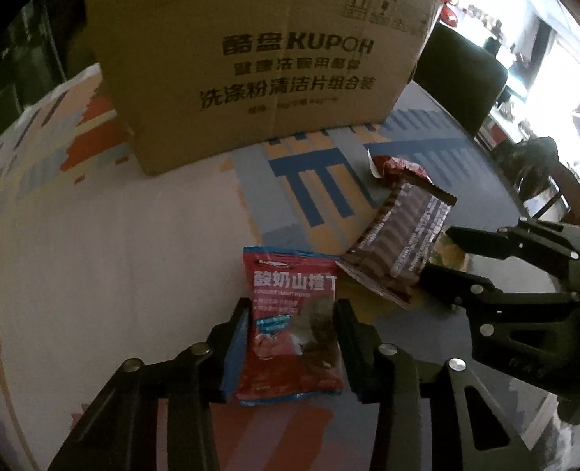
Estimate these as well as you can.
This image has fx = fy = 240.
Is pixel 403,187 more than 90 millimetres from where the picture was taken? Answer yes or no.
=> Yes
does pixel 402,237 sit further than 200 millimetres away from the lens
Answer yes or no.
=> No
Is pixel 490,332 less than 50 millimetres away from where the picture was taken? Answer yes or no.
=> No
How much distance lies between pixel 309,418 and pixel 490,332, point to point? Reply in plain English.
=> The actual distance between pixel 309,418 and pixel 490,332 is close to 101 millimetres.
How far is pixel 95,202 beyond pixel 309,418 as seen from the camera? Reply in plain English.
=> Taking pixel 309,418 as the reference, pixel 95,202 is farther away by 44 millimetres.
